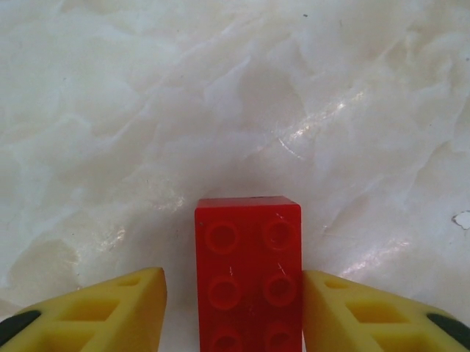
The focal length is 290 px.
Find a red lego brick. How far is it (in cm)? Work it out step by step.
Position in the image: (248, 242)
Endpoints: (197, 275), (301, 274)
Apparent size = √((301 - 197)² + (275 - 274)²) = 104 px
Actual size ≈ 3.1 cm
Depth = focal length × actual size / apparent size = 290 × 3.1 / 104 = 8.6 cm
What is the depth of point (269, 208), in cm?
8.3
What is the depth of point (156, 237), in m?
0.10
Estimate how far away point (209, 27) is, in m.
0.10
